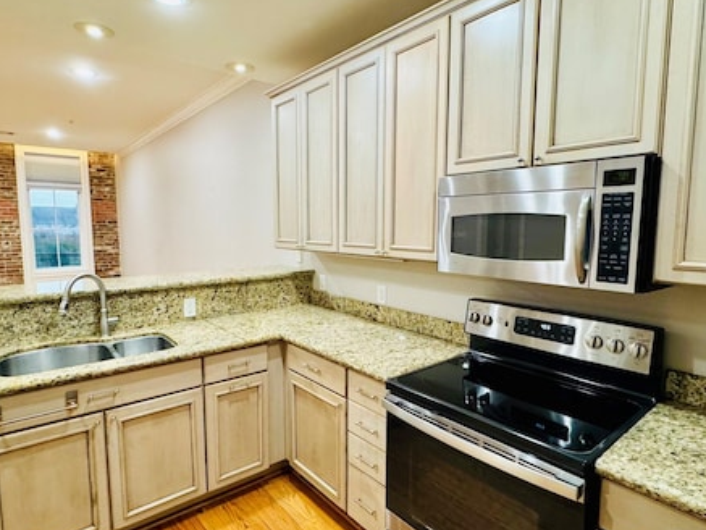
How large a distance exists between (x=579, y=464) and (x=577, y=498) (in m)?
0.09

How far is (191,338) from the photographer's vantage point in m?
2.26

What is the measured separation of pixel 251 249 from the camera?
3697 mm

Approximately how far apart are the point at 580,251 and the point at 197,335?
1.84 m

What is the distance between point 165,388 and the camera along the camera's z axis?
2006 mm

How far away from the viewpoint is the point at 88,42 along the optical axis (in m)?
2.58

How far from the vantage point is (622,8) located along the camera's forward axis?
1323 millimetres

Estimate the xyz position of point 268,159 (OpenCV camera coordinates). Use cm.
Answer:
(-64, -79, 330)

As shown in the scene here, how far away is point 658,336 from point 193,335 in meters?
2.04

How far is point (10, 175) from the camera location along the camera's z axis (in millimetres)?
6431

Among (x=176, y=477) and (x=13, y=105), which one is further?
(x=13, y=105)

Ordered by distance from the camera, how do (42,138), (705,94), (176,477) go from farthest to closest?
1. (42,138)
2. (176,477)
3. (705,94)

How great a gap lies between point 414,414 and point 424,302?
2.85 ft

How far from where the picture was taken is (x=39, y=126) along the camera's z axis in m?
5.19

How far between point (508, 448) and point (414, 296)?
3.85 feet

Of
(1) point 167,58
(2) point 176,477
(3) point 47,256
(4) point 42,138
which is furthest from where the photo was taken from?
(3) point 47,256

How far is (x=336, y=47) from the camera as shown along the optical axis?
8.36 feet

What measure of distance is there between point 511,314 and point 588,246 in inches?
20.5

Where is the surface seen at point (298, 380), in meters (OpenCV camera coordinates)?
(-0.30, 0.61, 2.33)

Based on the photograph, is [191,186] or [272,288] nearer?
[272,288]

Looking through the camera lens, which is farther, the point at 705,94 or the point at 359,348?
the point at 359,348

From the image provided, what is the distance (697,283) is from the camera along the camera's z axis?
126 cm

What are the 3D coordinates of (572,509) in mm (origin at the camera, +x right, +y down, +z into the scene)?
(570, 639, 1173)
